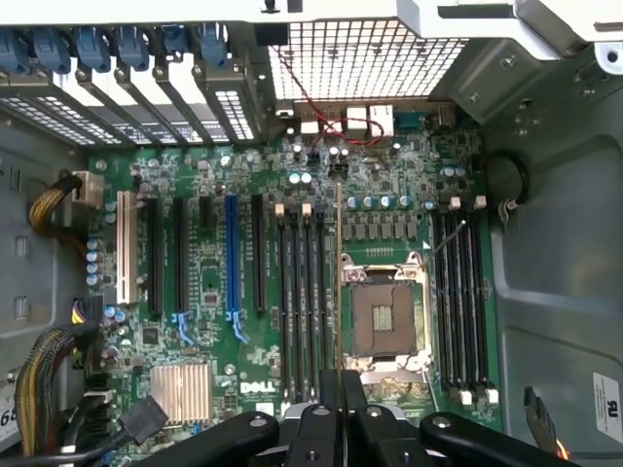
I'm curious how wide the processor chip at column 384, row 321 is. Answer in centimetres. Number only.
4.8
